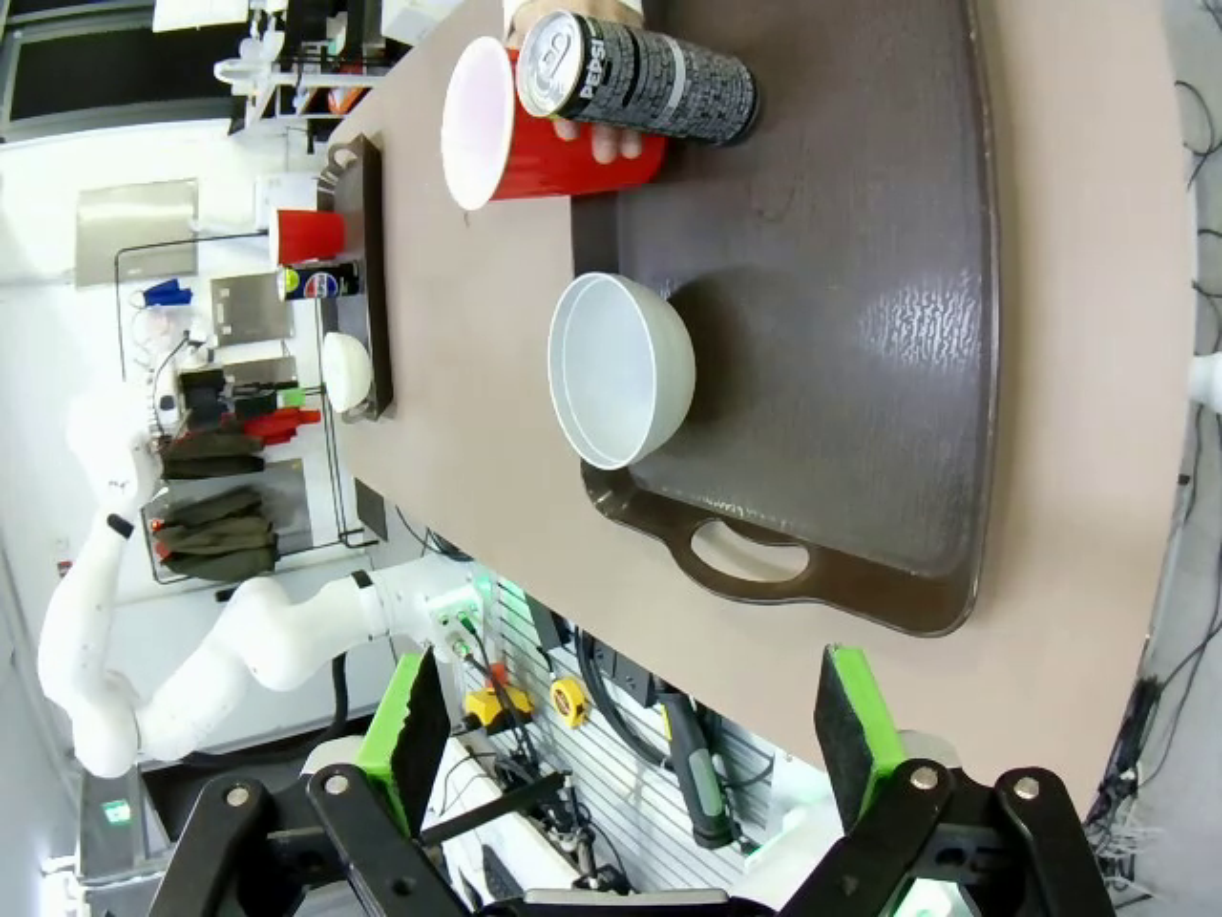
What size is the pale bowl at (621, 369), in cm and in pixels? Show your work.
Real size ≈ 10.5 cm
Opposite edges: (622, 277), (622, 467)
Size in pixels = 467 − 277 = 190 px
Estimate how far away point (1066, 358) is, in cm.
22.9
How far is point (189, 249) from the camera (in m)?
3.31
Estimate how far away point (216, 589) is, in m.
3.73
